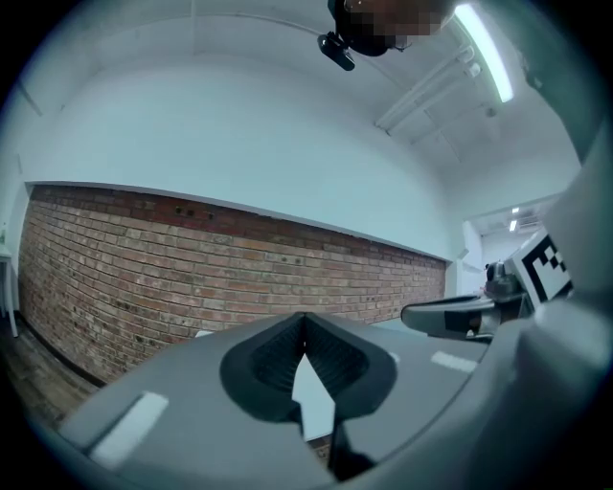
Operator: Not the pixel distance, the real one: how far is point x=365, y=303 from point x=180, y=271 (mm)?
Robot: About 1183 millimeters apart.
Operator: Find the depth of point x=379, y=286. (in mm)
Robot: About 1071 millimeters from the camera.
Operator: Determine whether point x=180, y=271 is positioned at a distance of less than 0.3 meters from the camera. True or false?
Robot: False
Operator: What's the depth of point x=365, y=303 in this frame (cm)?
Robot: About 99.0 centimeters.
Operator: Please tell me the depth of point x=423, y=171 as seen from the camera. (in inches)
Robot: It's about 61.1 inches away.
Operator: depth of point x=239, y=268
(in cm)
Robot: 70.4 centimeters or so.
